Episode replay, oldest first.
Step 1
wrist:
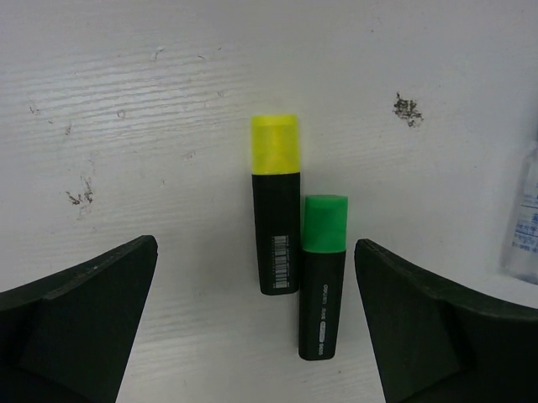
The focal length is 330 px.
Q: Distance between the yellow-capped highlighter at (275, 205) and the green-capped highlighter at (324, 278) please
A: 5.3 cm.
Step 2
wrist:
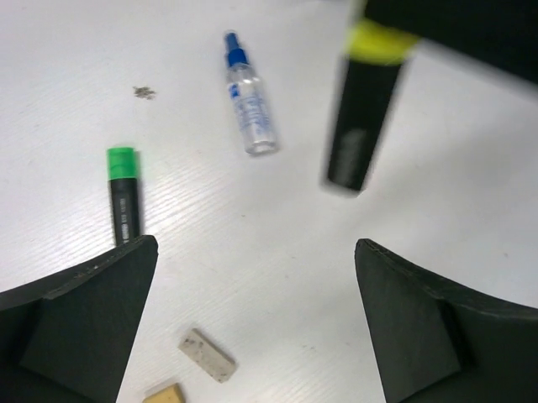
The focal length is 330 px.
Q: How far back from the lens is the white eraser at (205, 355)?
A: 30.5 cm.
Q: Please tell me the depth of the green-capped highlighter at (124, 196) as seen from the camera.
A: 31.7 cm.
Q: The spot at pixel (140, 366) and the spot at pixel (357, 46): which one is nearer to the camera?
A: The spot at pixel (357, 46).
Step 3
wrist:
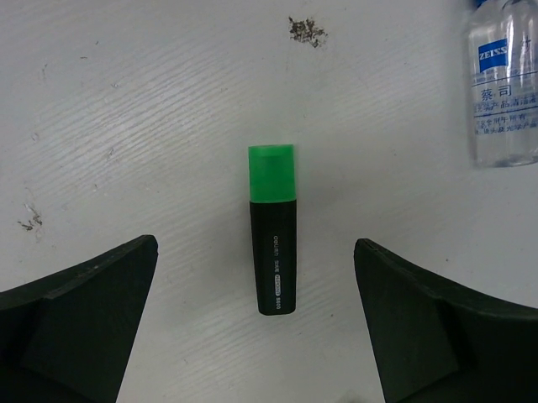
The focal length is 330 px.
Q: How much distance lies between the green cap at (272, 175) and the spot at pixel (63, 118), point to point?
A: 12.6 cm.
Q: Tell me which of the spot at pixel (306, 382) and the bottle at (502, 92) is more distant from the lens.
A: The spot at pixel (306, 382).
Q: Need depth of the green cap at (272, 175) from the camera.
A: 18.5 cm.
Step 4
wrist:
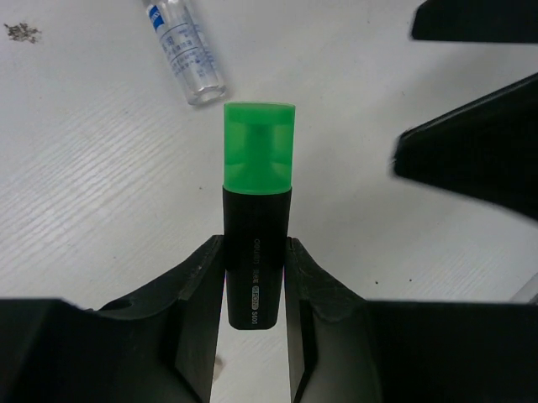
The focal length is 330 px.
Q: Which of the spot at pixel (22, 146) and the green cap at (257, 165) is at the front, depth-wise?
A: The green cap at (257, 165).
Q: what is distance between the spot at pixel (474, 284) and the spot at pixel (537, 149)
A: 28.7 cm.
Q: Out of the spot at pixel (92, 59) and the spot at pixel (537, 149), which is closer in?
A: The spot at pixel (537, 149).
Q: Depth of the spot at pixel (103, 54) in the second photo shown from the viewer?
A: 35.2 cm.
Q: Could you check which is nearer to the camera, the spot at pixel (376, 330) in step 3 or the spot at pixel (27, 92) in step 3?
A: The spot at pixel (376, 330) in step 3.
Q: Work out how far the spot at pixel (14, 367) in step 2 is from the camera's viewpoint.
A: 6.7 cm.
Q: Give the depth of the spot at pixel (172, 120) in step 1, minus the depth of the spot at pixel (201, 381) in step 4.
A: 9.7 cm.
